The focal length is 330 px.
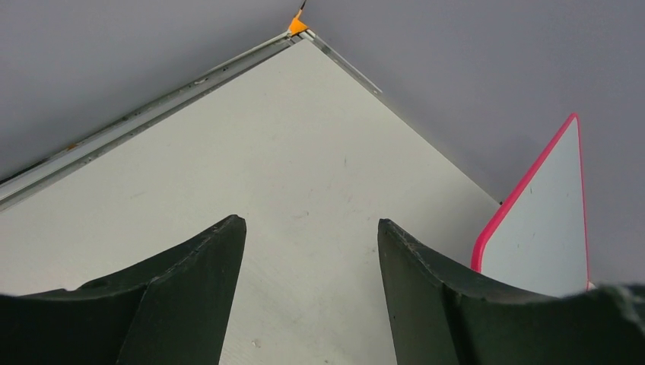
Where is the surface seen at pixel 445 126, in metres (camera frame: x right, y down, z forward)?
(0.237, -0.114, 0.623)

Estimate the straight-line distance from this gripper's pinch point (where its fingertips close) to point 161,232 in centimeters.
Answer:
21.4

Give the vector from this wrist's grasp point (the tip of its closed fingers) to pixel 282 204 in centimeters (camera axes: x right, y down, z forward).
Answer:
(-3.9, 0.4, 23.7)

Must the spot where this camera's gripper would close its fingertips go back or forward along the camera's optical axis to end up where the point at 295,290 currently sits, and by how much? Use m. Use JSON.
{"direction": "forward", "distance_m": 0.188}

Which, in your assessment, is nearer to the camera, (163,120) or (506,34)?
(163,120)

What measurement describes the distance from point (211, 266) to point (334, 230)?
299mm

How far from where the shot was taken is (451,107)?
59.6 centimetres

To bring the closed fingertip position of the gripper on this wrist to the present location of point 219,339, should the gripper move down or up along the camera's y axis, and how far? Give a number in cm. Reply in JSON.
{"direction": "down", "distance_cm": 3.8}

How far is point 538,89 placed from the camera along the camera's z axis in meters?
0.513

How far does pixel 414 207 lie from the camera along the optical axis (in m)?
0.491

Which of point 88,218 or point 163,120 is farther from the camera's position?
point 163,120

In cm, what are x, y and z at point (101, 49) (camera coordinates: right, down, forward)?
(-20.2, -12.6, 30.0)

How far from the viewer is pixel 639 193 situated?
533 mm

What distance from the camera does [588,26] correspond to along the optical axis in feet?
1.453

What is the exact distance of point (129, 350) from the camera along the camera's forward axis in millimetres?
65

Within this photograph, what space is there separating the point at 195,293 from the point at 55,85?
29.7cm

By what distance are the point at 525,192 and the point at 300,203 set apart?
0.767 feet

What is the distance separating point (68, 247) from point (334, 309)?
248 millimetres

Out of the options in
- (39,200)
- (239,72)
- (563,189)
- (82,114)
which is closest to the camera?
(39,200)

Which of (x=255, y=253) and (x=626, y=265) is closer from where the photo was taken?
(x=255, y=253)

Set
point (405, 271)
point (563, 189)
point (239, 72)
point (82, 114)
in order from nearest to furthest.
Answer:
point (405, 271) < point (82, 114) < point (563, 189) < point (239, 72)

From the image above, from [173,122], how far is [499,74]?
493 millimetres

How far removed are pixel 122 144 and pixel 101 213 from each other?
0.257 ft

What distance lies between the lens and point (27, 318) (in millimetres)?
45

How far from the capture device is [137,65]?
1.157 feet

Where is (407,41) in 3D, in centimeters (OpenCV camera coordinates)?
(14.9, -25.0, 56.4)

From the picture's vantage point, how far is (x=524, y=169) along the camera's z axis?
60.0cm
